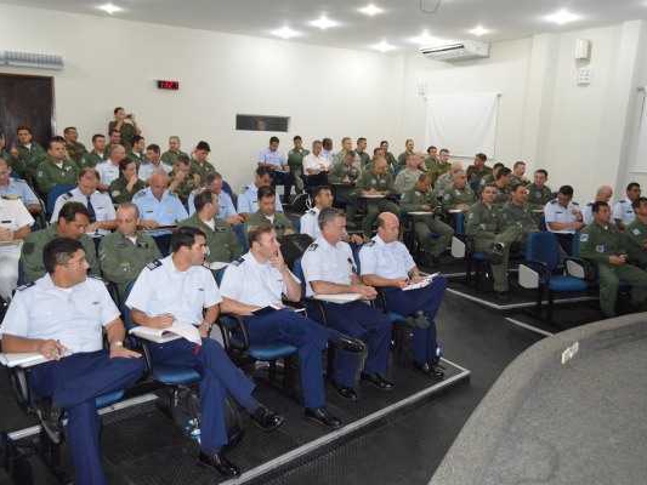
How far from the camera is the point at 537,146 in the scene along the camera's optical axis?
950 centimetres

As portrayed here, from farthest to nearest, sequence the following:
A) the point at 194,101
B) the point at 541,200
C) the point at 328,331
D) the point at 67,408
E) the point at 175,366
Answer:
the point at 194,101 > the point at 541,200 > the point at 328,331 > the point at 175,366 > the point at 67,408

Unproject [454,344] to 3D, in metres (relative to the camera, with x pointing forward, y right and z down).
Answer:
(4.65, 1.13, 0.88)

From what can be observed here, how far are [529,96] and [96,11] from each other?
736 centimetres

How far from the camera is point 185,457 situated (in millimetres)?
2831

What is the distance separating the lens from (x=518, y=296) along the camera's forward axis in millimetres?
6057

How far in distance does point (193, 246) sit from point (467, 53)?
8.49 meters

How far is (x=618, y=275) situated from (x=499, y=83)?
580 centimetres

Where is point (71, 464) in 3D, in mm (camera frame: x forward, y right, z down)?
(2735, -1280, 1130)

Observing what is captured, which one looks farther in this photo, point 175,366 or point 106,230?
point 106,230

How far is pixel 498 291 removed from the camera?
6.04 metres

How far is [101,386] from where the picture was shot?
2.48 metres

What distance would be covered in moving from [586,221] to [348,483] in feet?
18.7

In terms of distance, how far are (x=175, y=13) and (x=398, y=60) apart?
549 centimetres

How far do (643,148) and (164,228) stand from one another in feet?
24.2

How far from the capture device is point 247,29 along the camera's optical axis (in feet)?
32.0

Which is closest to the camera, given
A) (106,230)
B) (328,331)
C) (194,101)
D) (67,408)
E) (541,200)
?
(67,408)

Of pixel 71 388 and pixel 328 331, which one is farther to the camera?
pixel 328 331

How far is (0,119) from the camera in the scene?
8416 millimetres

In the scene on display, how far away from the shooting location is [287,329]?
10.6ft

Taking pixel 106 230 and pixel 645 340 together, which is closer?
pixel 645 340

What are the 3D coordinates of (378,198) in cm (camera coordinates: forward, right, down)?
(784, 79, -64)

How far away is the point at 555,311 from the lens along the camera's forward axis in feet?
18.9
